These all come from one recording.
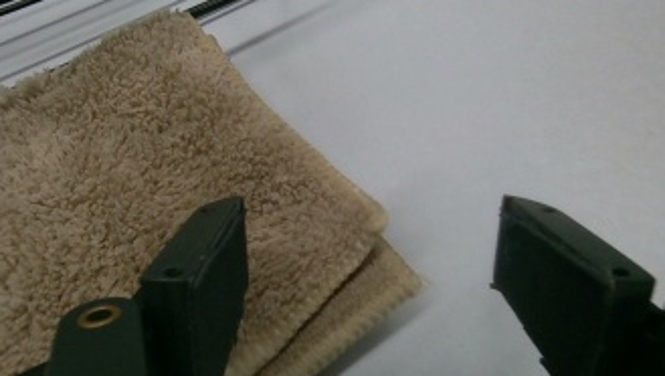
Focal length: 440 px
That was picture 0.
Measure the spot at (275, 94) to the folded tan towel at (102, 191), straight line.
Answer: Roughly 7.3 centimetres.
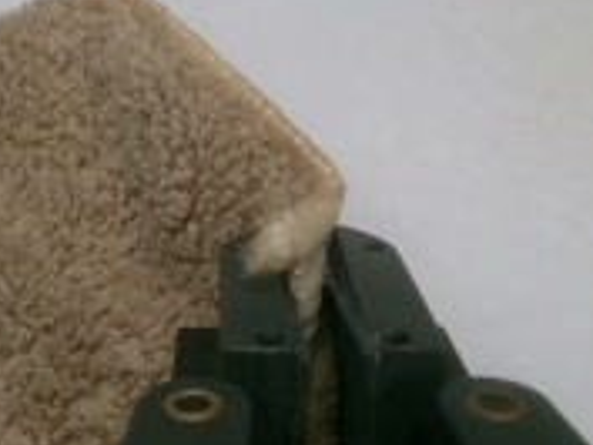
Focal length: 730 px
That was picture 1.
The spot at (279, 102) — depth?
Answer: That's 17.7 centimetres.
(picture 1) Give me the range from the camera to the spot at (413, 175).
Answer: 17.1 centimetres or so.
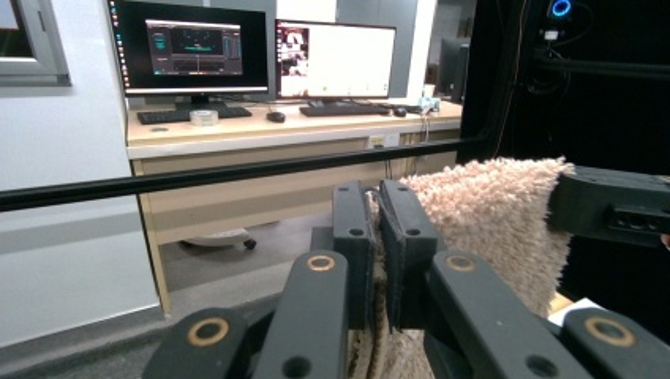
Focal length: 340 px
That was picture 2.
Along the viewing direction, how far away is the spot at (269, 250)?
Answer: That's 185.2 centimetres.
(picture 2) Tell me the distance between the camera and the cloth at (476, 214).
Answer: 14.3 centimetres.
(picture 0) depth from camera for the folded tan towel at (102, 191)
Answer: 13.1 centimetres from the camera.
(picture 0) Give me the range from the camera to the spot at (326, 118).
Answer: About 16.7 centimetres from the camera.
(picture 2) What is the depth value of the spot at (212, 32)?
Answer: Around 144.3 centimetres.
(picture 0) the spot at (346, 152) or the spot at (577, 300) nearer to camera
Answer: The spot at (577, 300) is closest.
